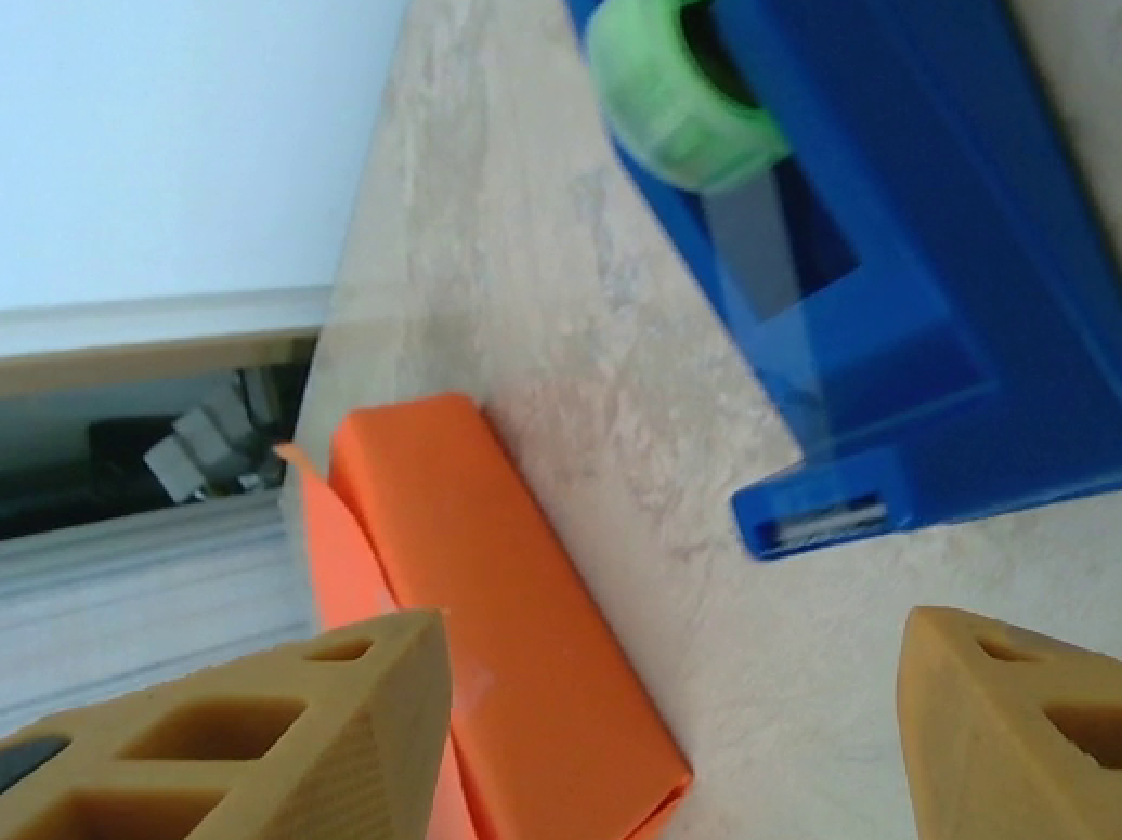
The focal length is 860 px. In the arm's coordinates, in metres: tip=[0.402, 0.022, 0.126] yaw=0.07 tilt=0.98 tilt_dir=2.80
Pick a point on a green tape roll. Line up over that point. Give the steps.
Green tape roll: pixel (676, 96)
Spot straight below the gripper: (1053, 515)
Offset right in the picture ≈ -0.045 m
Offset up in the picture ≈ 0.068 m
Picture right, in the arm's axes = (cos(yaw), sin(yaw)) = (cos(0.07), sin(0.07)) = (0.998, 0.070)
Picture up, in the arm's axes = (-sin(yaw), cos(yaw)) = (-0.070, 0.998)
Move = offset right * picture right + offset up * picture up = -0.045 * (0.998, 0.070) + 0.068 * (-0.070, 0.998) = (-0.050, 0.065) m
Target = tip + move = (0.402, 0.022) + (-0.050, 0.065) = (0.352, 0.087) m
Distance to move = sqrt((-0.050)^2 + 0.065^2) = 0.082 m
Lined up to begin with (within 0.02 m)? 0.082 >= 0.02, so no
